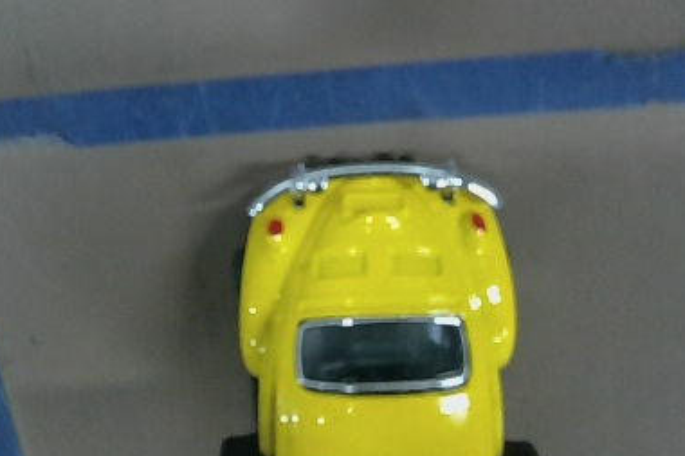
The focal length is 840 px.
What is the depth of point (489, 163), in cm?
14.6
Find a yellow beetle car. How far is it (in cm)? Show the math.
Pixel: (375, 303)
Edges: (258, 390), (500, 390)
Size in the image = 500 - 258 = 242 px
Actual size: about 3.9 cm
Depth = focal length * actual size / size in the image = 840 * 3.9 / 242 = 13.5 cm
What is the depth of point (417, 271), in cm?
13.5
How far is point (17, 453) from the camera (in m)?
0.18
